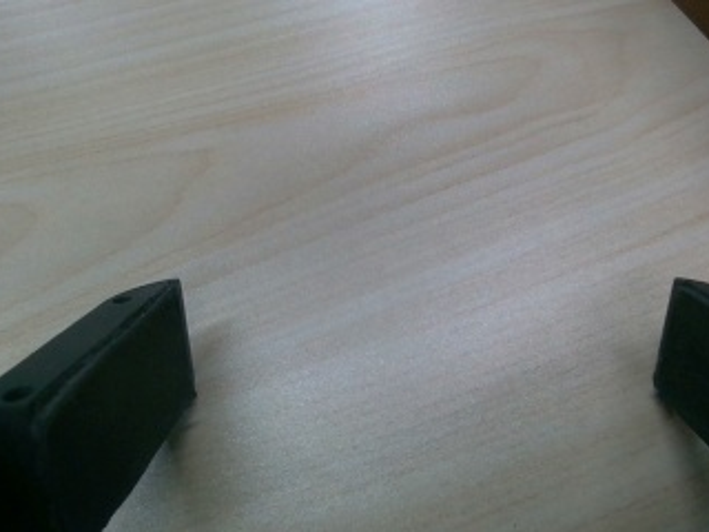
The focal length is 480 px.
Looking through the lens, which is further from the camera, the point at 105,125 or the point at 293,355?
the point at 105,125

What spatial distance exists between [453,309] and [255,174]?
61mm

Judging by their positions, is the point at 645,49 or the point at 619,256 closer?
the point at 619,256

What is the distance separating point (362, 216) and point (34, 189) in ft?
0.278

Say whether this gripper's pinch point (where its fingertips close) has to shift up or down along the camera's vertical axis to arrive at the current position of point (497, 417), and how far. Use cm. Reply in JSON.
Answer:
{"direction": "down", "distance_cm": 2.3}

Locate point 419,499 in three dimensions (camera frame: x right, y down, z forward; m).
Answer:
(0.013, 0.045, 0.091)

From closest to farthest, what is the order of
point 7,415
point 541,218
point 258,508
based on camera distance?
1. point 7,415
2. point 258,508
3. point 541,218

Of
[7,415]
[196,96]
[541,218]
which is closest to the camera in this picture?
[7,415]

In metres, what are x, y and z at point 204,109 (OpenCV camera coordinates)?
(-0.042, -0.044, 0.136)

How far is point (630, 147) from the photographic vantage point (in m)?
0.125

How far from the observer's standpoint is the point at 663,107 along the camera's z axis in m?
0.131

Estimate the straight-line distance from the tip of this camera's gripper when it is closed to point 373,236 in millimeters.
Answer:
18

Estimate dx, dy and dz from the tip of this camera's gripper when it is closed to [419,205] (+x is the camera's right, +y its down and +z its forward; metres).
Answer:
(0.002, -0.023, 0.007)

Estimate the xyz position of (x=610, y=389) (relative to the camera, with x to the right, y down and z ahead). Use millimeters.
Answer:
(54, 26, 98)

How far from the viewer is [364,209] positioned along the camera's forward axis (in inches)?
4.71

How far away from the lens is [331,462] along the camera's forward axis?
0.310ft

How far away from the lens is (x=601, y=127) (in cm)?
12.9

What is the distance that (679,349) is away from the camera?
7.8 centimetres

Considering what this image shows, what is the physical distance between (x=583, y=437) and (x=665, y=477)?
0.017 meters

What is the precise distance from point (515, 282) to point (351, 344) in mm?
40

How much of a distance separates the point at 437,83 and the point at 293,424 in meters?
0.100

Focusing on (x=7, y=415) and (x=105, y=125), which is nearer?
(x=7, y=415)

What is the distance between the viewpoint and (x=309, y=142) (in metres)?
0.130

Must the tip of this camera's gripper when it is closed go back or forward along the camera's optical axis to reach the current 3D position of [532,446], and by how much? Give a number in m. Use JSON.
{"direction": "back", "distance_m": 0.019}

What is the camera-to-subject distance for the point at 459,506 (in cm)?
9.0

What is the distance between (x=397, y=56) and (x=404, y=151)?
36mm

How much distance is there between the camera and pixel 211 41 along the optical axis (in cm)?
14.9
